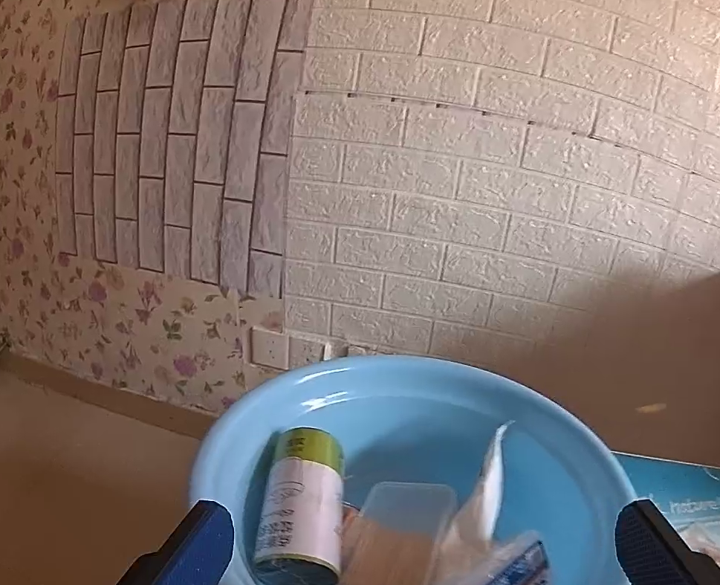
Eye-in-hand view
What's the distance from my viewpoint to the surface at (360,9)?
26.2in

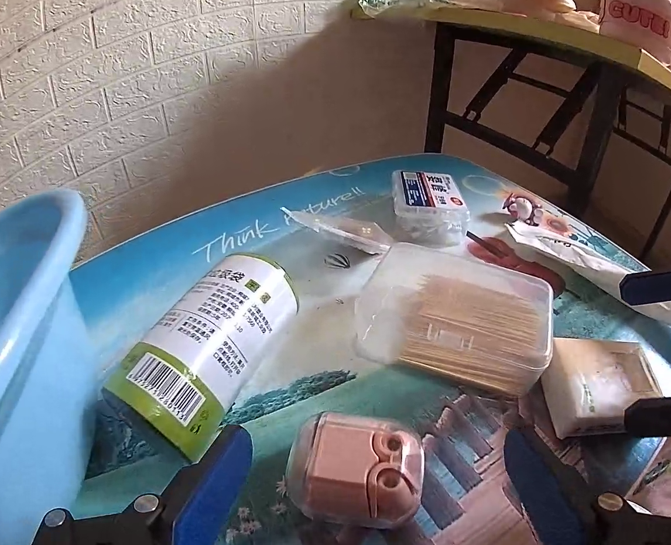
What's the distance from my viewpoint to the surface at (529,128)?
31.2in

